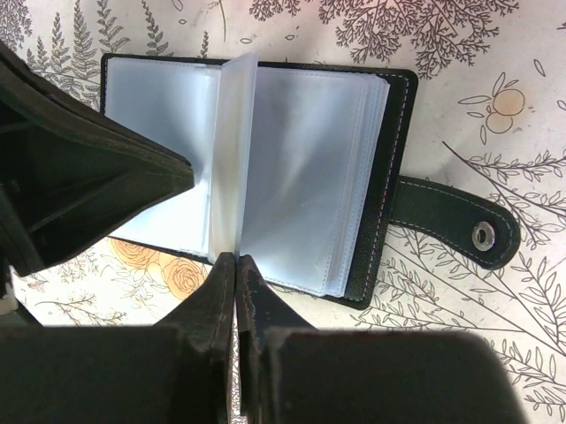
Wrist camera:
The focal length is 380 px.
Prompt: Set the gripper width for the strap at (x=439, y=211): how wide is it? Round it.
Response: 2 cm.

